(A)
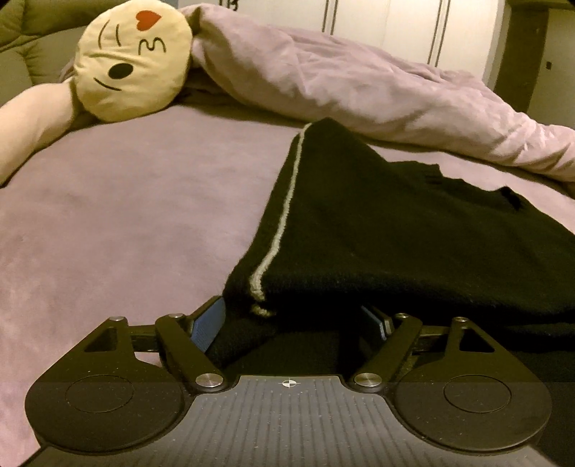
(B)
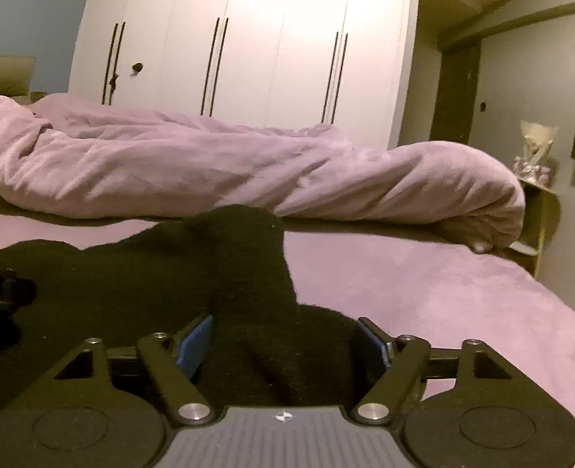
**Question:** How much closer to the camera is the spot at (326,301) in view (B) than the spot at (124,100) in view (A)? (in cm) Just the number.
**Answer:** 12.3

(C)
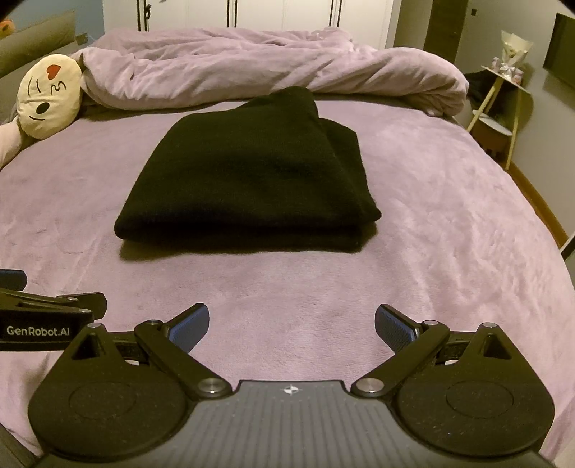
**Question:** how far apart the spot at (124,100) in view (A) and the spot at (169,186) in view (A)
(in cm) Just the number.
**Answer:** 30.4

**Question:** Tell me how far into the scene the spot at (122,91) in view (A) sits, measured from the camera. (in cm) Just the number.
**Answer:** 37.8

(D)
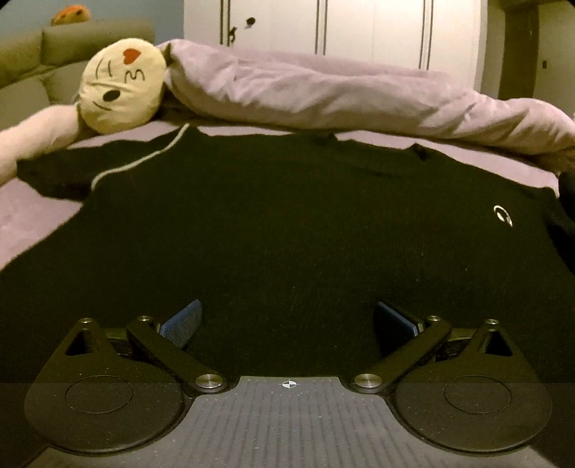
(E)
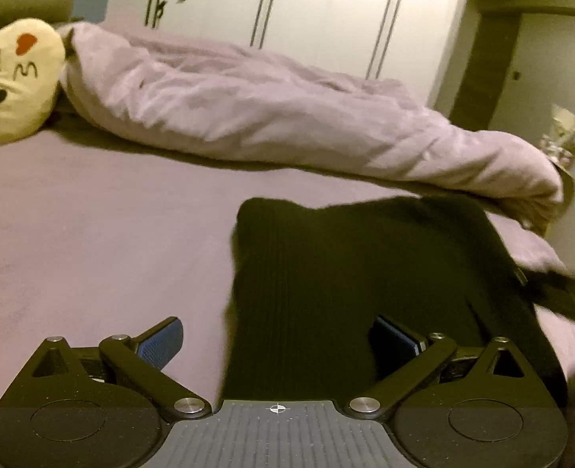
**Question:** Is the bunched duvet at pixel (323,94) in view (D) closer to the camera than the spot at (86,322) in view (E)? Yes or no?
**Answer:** no

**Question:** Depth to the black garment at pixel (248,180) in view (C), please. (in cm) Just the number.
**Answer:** 27.6

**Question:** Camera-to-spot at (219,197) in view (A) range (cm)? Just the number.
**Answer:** 25.2

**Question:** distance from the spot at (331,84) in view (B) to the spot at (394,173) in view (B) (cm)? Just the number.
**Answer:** 161.6

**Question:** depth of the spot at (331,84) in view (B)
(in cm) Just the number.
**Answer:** 180.0

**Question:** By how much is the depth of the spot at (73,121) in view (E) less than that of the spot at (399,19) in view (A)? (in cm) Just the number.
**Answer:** 83.2

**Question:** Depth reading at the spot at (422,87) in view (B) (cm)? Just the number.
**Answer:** 318.9

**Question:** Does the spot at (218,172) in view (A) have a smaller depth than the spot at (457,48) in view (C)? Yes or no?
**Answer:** yes

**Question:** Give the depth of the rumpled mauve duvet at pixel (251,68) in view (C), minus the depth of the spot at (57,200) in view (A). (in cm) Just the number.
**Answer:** 32.8

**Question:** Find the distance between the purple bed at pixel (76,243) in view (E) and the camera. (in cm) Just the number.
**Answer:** 23.5

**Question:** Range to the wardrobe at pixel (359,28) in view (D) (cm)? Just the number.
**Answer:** 149.3

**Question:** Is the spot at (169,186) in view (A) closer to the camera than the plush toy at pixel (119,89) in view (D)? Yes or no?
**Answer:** yes

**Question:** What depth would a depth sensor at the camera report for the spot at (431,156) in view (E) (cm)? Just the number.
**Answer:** 49.1

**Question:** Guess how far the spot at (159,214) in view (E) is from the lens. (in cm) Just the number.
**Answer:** 30.5

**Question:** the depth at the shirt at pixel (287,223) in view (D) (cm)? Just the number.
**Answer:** 20.1

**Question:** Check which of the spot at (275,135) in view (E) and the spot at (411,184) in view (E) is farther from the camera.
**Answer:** spot at (411,184) in view (E)

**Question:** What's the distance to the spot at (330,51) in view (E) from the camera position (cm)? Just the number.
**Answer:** 168.5

